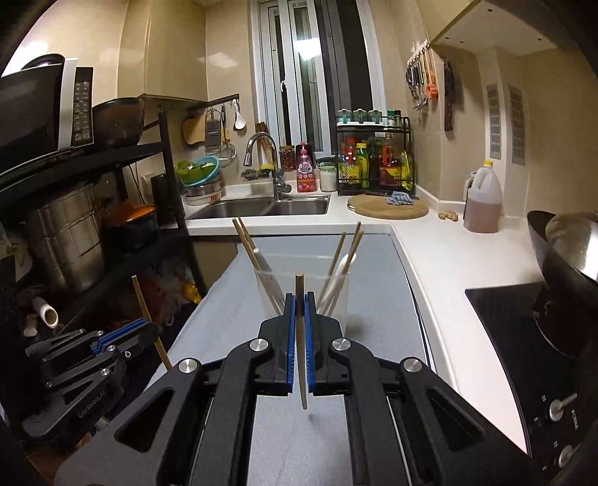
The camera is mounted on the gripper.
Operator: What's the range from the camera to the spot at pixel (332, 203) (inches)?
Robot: Approximately 41.0 inches
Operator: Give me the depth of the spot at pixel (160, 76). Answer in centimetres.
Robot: Approximately 74.2 centimetres
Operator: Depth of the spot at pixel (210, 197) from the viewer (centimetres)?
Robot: Approximately 128.9 centimetres
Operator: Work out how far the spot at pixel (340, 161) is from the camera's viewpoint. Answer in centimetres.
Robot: Approximately 112.9 centimetres
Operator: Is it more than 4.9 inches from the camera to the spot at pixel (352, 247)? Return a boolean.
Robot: True
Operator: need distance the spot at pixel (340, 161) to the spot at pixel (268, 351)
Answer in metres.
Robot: Approximately 1.176 metres
